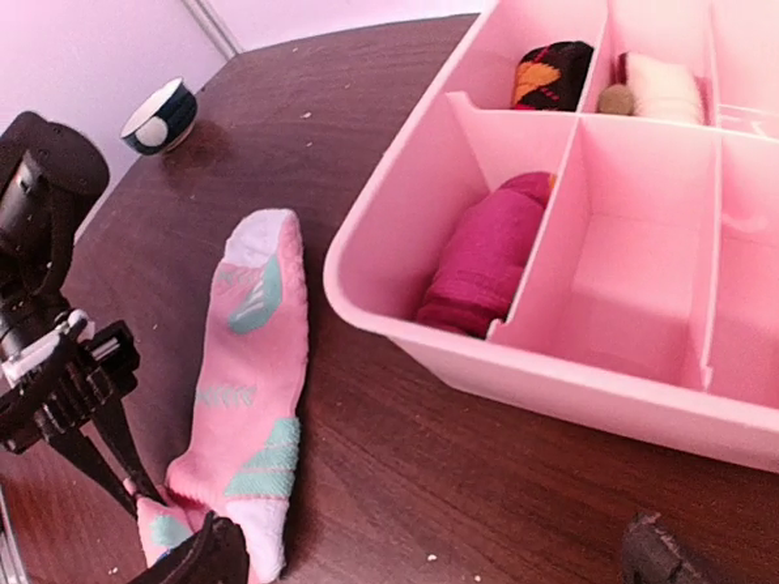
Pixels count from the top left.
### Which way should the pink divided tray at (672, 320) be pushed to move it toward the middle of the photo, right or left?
left

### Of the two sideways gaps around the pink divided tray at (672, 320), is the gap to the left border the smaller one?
no

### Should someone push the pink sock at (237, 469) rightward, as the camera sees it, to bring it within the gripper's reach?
yes

